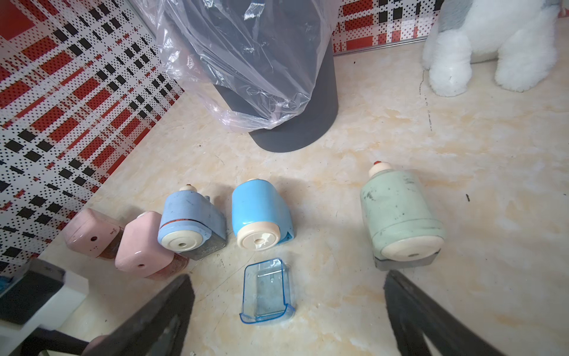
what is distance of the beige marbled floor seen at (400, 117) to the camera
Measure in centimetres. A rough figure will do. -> 33
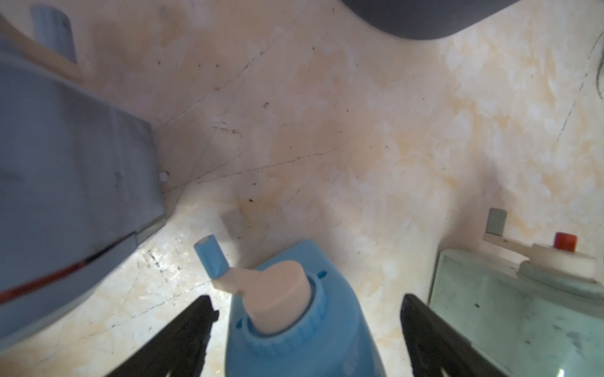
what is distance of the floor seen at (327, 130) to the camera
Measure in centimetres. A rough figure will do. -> 15
